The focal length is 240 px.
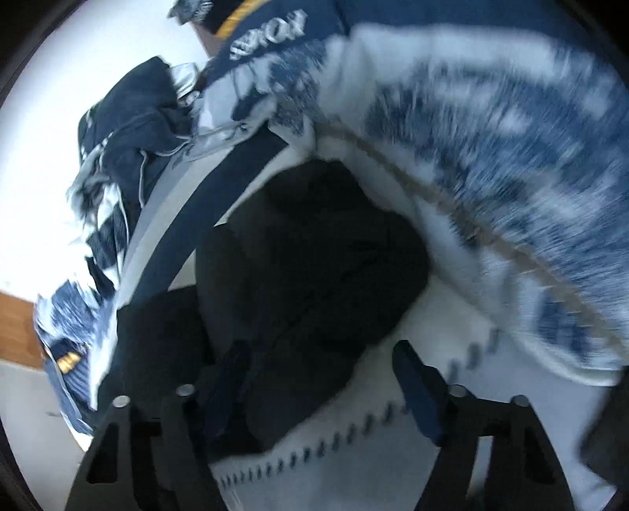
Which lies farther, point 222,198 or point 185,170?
point 185,170

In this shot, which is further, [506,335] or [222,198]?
[222,198]

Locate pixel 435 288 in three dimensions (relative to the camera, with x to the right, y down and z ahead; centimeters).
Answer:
(6.6, 0.8, 12.4)

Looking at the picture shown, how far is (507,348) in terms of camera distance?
95 mm

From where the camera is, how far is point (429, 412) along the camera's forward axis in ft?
0.21

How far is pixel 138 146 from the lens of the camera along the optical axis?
1.011 feet

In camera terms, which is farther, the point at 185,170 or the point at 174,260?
the point at 185,170

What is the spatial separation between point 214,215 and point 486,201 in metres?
0.25

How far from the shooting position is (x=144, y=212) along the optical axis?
0.39 m

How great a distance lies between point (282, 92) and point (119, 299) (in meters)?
0.49

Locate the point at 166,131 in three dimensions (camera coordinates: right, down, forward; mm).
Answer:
(-285, -269, 326)

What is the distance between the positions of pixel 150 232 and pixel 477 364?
0.46 m

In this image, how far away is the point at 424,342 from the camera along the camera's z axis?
11.9 cm

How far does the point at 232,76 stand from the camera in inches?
8.13

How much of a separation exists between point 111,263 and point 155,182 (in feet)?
0.63

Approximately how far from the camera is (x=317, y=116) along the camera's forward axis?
0.17 metres

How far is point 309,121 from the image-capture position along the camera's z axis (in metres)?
0.19
